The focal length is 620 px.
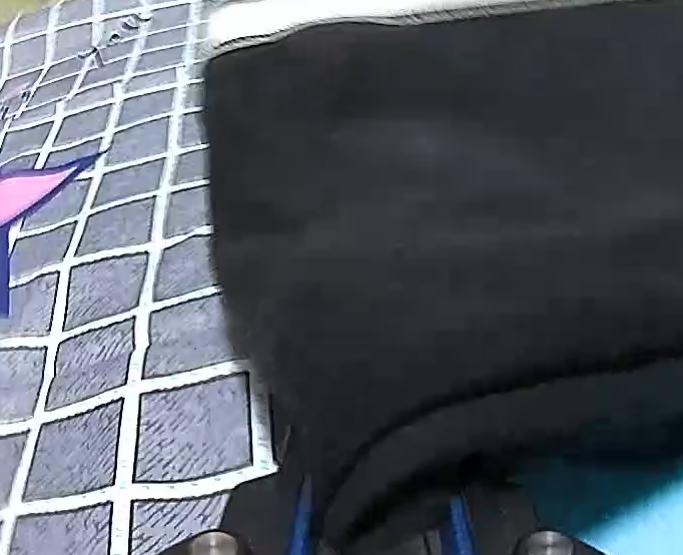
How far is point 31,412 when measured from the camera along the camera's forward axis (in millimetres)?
186

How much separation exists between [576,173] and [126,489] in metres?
0.159

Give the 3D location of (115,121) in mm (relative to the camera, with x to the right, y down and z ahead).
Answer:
(-130, -88, 331)

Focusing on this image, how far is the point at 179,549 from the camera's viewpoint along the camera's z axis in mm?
78

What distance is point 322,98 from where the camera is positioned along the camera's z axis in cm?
22.6

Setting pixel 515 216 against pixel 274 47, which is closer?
pixel 515 216

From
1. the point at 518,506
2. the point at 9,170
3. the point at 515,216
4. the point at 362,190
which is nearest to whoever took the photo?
the point at 518,506

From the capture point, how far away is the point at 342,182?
19.2cm

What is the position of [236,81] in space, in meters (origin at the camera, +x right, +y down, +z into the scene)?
(-0.044, -0.082, 0.248)

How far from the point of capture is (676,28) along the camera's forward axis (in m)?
0.220

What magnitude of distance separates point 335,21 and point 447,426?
8.31 inches

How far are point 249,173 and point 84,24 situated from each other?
344 millimetres

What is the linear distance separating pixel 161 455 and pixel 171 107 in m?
0.223

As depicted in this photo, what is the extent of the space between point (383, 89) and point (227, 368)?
0.116m

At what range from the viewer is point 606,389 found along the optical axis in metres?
0.110

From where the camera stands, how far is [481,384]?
0.350 ft

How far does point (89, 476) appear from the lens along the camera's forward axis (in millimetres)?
161

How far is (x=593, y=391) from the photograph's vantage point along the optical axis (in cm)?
10.9

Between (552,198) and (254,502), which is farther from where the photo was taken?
(552,198)

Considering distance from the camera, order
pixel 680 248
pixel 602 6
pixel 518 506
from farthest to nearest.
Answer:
pixel 602 6 > pixel 680 248 > pixel 518 506

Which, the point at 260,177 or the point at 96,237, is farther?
the point at 96,237

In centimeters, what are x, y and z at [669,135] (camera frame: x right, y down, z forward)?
(10.7, -4.7, 17.8)
